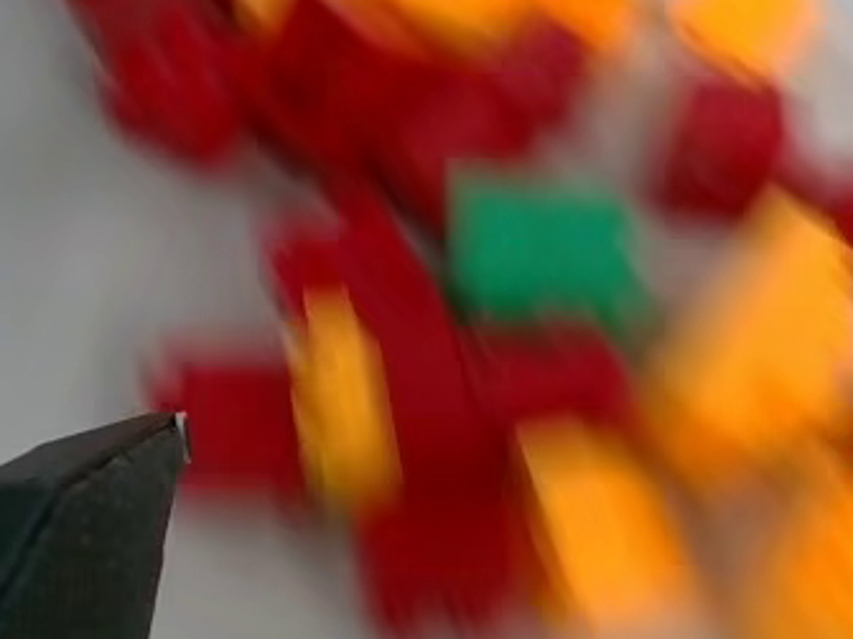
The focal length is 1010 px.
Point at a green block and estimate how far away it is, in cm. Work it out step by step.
Position in the image: (548, 248)
Endpoints: (450, 245), (630, 260)
Apparent size = sqrt((630 - 450)**2 + (260 - 245)**2) = 181 px
Real size ~ 3.8 cm
Depth = focal length * real size / apparent size = 1010 * 3.8 / 181 = 21.2 cm
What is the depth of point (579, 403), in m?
0.192
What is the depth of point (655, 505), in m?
0.216
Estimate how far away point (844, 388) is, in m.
0.205
